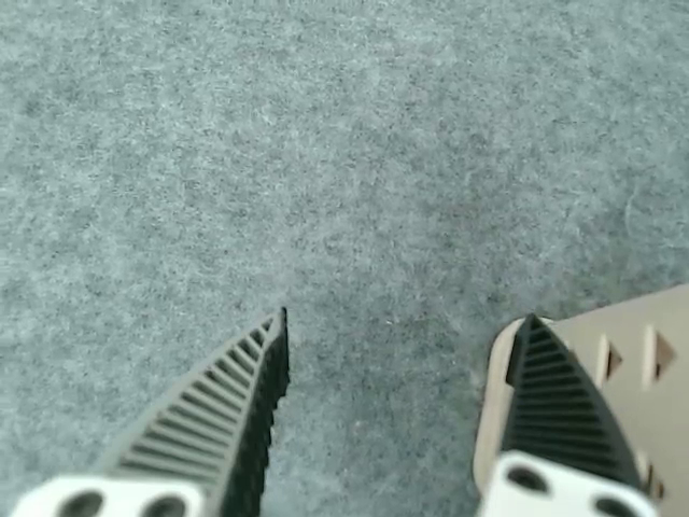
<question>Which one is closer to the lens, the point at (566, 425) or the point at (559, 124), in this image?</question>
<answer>The point at (566, 425)</answer>
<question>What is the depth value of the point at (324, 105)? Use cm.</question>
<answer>20.7 cm</answer>
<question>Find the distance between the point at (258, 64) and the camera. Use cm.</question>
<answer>20.2 cm</answer>
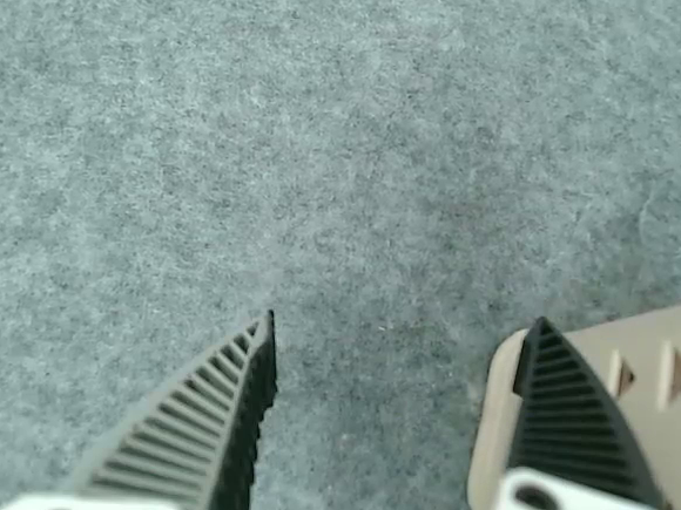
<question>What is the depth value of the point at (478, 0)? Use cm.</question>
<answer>22.6 cm</answer>
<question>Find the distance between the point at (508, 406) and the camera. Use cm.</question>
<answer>17.4 cm</answer>
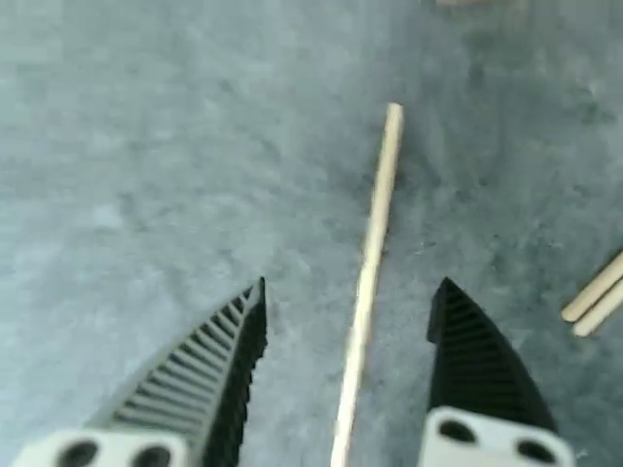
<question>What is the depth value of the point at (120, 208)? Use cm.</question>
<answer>18.4 cm</answer>
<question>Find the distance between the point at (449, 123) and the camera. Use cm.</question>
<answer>16.7 cm</answer>
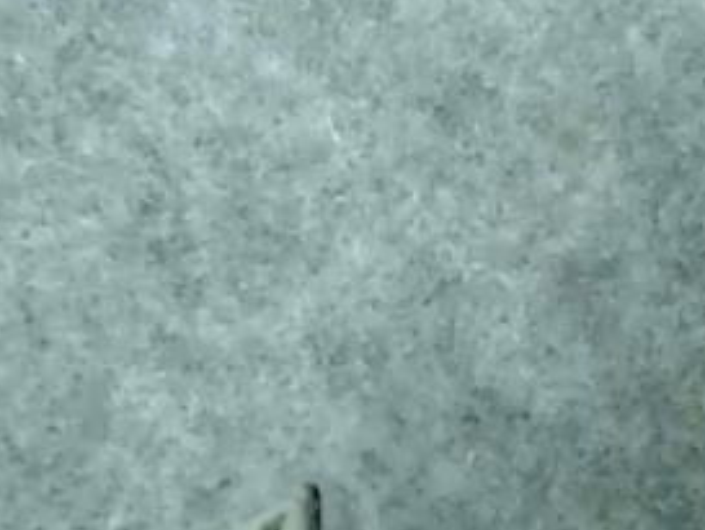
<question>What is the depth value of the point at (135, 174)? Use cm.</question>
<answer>13.3 cm</answer>
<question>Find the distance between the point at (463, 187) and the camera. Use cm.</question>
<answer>14.0 cm</answer>
